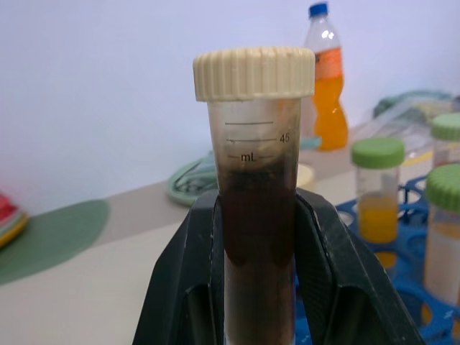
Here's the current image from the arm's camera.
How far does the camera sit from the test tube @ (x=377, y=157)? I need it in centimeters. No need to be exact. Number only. 19
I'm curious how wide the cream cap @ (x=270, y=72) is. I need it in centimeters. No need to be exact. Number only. 1
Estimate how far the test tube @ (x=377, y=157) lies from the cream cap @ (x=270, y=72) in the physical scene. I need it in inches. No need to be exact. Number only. 6
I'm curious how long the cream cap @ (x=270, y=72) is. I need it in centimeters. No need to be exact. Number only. 3
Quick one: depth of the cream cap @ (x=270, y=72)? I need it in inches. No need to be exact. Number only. 3
